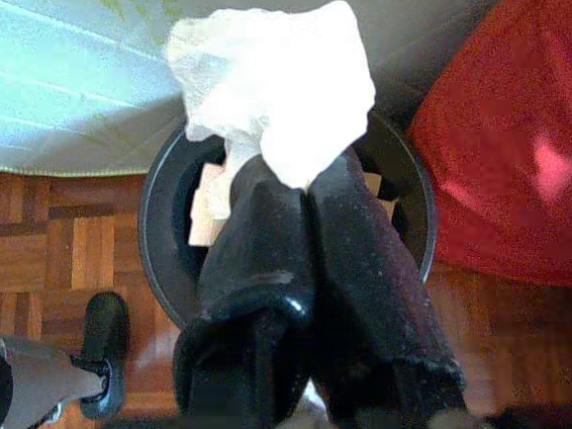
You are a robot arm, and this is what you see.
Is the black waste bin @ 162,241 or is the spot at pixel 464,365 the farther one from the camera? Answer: The spot at pixel 464,365.
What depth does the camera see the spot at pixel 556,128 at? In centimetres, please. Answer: 25.4 centimetres.
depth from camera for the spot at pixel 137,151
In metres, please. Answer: 0.642 metres.
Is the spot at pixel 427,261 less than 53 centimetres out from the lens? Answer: Yes.
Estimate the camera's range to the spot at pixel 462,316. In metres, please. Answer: 0.648 metres.
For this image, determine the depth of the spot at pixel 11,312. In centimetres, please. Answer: 70.6 centimetres.
